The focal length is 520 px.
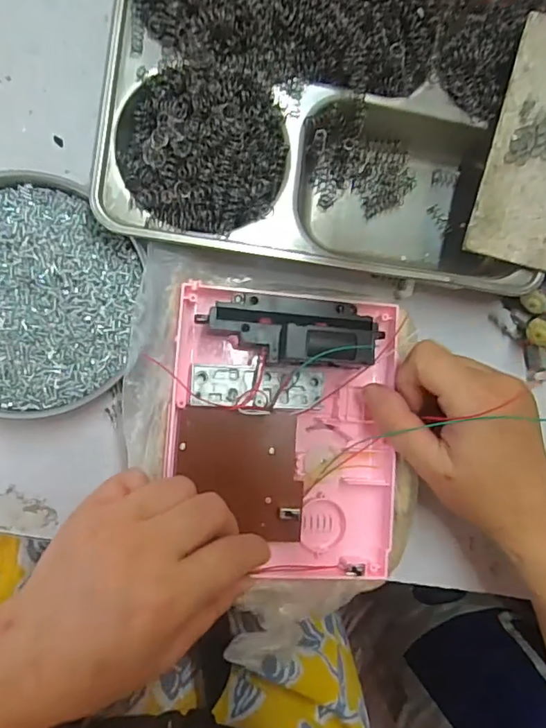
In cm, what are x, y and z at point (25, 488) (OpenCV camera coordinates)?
(-14.7, 7.4, 30.8)

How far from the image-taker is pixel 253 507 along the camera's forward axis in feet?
0.971

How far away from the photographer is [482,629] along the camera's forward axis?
0.669 m

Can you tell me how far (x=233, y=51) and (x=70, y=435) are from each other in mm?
239

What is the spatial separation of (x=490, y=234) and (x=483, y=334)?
8.2 cm

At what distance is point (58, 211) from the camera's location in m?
0.300

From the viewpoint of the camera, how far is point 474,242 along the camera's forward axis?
32.9 cm

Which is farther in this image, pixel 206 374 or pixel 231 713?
pixel 231 713

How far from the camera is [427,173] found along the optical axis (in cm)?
36.4

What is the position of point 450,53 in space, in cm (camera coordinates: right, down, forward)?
(11.1, -19.5, 32.6)

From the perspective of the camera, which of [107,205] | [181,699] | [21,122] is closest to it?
[107,205]

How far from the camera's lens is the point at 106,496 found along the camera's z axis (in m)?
0.258

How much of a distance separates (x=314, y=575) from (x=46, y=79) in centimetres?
34.1

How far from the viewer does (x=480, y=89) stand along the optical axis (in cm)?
33.2

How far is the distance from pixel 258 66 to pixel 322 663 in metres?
0.414

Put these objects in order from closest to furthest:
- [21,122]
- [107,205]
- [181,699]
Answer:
[107,205] < [21,122] < [181,699]

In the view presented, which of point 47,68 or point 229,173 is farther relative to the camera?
point 47,68

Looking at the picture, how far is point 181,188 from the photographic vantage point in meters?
0.290

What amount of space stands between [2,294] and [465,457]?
269 millimetres

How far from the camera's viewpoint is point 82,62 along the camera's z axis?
0.323 meters

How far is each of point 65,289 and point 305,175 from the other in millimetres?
167

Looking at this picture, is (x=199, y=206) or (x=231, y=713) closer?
(x=199, y=206)

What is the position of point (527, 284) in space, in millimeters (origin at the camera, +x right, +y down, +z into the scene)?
(165, -51, 336)
